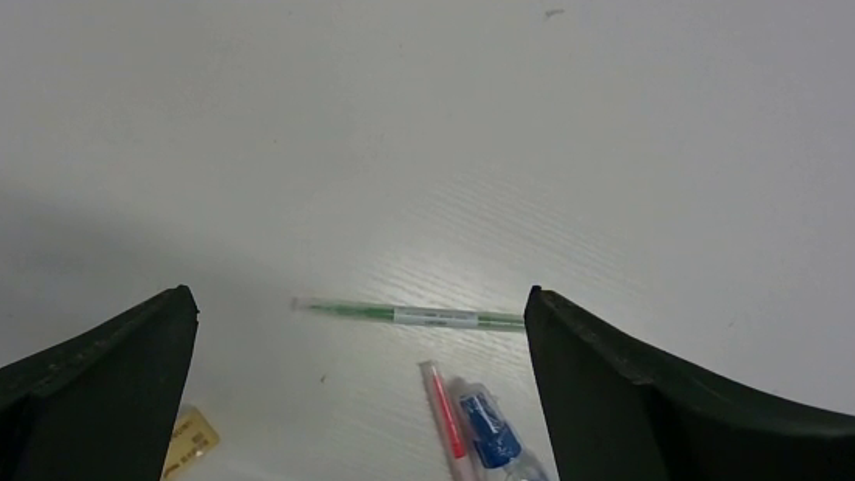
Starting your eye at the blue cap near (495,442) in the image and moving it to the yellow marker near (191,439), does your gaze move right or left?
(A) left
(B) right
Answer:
A
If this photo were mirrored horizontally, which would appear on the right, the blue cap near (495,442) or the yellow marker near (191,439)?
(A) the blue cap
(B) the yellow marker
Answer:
B
